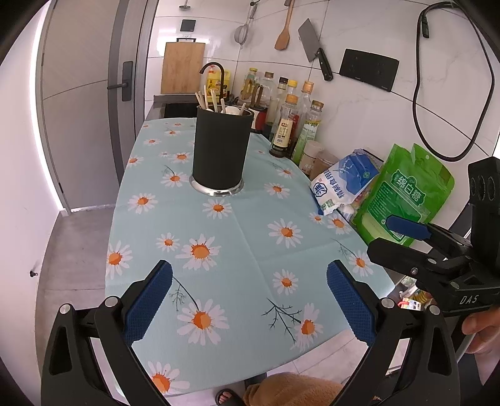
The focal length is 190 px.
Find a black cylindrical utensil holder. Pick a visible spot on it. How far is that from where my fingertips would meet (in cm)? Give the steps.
Where the fingertips would meet: pixel (250, 259), depth ≈ 13.1 cm
Black cylindrical utensil holder: pixel (221, 149), depth ≈ 33.1 cm
Forward = object depth - fingertip depth = 33.1 - 13.1 = 20.0 cm
Right of the fingertips ≈ -5.3 cm
Down from the fingertips ≈ -14.1 cm
Straight-line distance = √(forward² + right² + down²) = √(20.0² + (-5.3)² + (-14.1)²) = 25.0 cm
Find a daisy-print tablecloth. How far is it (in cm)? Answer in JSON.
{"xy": [244, 237], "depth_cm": 31.7}
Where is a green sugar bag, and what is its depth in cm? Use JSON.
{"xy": [403, 194], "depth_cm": 29.1}
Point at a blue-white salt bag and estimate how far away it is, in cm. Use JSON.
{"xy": [344, 184], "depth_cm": 40.8}
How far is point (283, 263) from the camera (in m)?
0.291
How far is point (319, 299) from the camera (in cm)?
25.0
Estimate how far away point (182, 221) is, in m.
0.317
